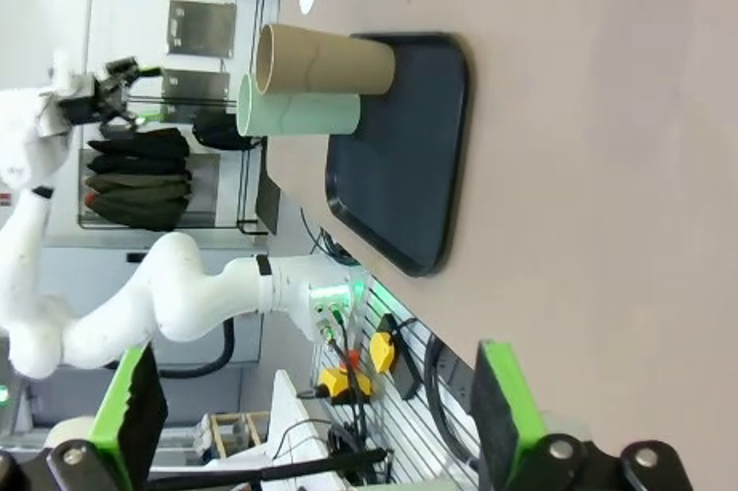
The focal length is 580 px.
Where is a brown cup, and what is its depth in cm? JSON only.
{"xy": [296, 58], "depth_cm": 63.6}
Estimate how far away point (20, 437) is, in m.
4.214
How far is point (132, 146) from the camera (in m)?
4.105
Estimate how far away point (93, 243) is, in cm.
431.4
